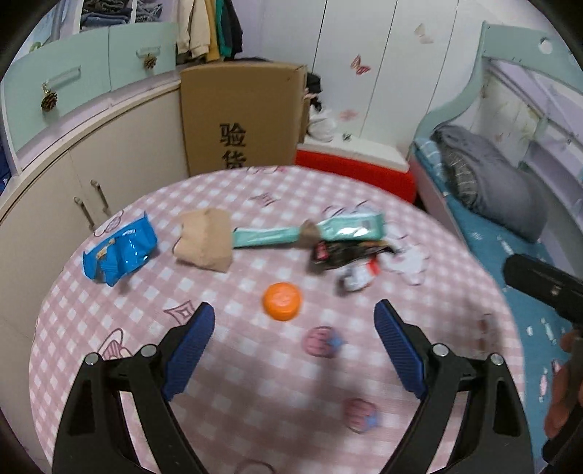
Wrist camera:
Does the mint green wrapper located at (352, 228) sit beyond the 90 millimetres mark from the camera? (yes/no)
Yes.
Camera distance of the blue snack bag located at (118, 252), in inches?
6.1 inches from the camera.
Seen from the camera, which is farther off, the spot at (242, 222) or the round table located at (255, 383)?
It's the spot at (242, 222).
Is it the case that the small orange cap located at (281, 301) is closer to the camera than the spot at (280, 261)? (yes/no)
Yes.
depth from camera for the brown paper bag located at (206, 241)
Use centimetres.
Maybe 18.4 centimetres.
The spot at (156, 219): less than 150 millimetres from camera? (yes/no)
No.
